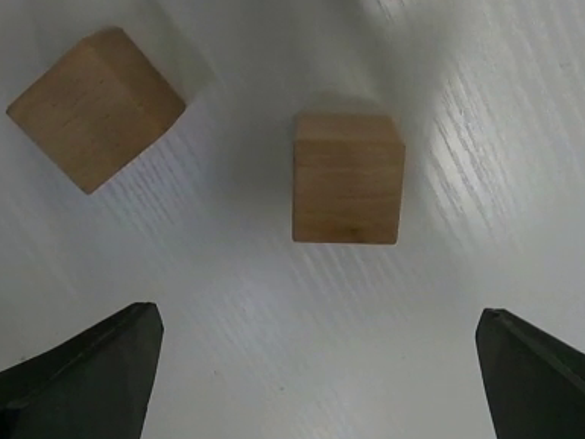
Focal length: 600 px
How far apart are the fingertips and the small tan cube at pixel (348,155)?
I estimate 4.5 cm.
